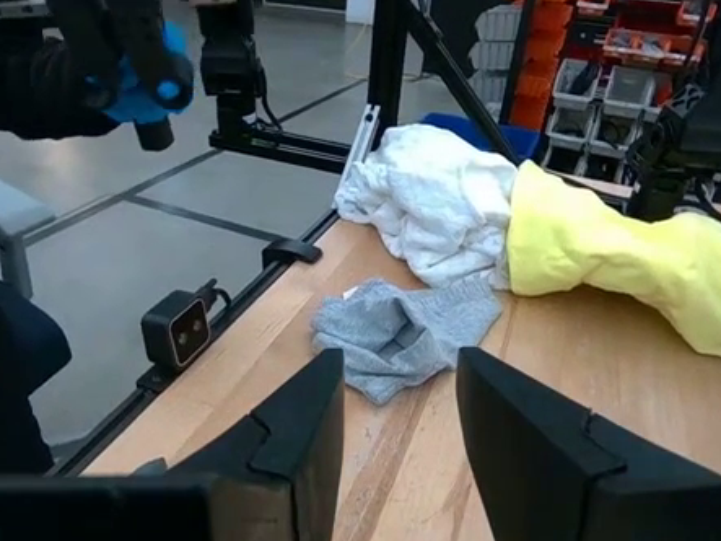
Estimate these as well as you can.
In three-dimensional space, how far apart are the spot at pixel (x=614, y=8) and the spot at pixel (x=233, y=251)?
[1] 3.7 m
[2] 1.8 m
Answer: [2]
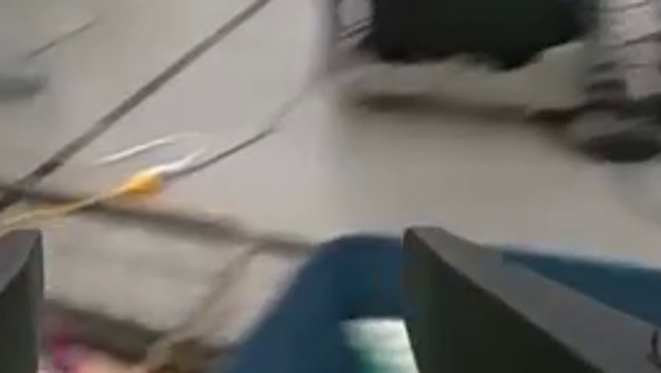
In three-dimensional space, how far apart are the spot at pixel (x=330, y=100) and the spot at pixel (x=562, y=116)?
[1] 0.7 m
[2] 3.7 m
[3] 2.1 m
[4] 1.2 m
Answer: [1]
